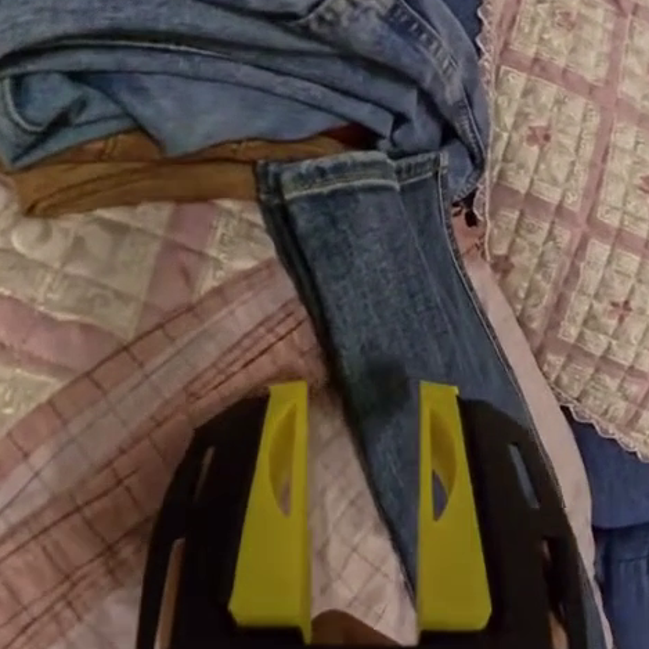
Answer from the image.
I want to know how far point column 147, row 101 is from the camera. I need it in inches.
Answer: 6.9 inches.
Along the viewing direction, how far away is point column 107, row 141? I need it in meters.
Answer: 0.184 meters.
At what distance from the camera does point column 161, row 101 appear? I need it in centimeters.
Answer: 18.1 centimeters.
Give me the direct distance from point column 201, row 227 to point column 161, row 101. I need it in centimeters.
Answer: 7.8 centimeters.
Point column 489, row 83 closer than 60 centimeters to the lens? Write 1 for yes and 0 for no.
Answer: 1
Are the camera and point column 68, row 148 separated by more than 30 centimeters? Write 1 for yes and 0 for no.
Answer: 0
